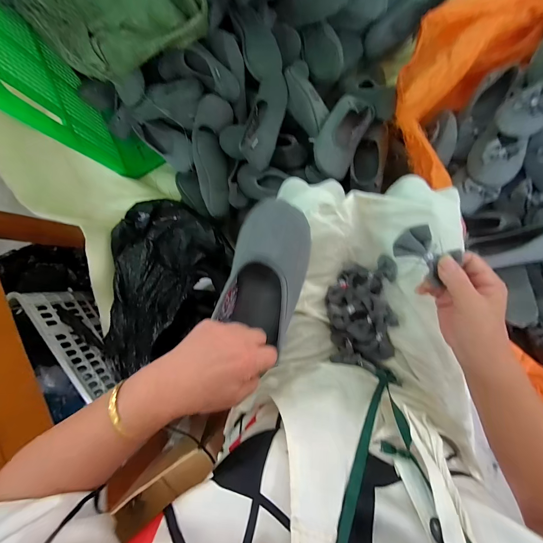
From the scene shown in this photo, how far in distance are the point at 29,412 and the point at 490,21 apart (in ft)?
4.112

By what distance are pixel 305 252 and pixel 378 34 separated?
0.810 m

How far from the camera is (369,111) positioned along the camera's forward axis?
67.3 centimetres

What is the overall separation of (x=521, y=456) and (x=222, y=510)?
0.306 m

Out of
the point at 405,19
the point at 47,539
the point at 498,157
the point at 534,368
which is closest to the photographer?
the point at 47,539

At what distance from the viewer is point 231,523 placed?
0.633 ft

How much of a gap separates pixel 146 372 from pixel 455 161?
0.810 metres

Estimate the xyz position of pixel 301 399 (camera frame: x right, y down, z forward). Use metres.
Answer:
(0.034, 0.145, 0.309)

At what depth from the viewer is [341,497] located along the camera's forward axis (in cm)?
19.7

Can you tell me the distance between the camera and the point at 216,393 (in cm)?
26.5

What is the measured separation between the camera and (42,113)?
24.16 inches

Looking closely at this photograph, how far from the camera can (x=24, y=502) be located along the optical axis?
0.758 feet

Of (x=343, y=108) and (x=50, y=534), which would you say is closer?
(x=50, y=534)

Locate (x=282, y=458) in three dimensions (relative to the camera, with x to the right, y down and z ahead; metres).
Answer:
(0.009, 0.157, 0.230)

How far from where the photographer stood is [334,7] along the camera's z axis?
72.1 centimetres

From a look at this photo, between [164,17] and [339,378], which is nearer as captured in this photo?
[339,378]

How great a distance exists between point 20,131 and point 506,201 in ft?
4.644

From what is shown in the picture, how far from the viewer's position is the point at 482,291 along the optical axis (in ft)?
0.979

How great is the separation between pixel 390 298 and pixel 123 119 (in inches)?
36.72

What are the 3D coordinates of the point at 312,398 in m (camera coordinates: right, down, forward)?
(0.048, 0.148, 0.320)

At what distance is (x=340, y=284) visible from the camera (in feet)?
1.434

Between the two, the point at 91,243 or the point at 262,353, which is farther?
the point at 91,243

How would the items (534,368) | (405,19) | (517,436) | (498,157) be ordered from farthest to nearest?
(405,19)
(498,157)
(534,368)
(517,436)
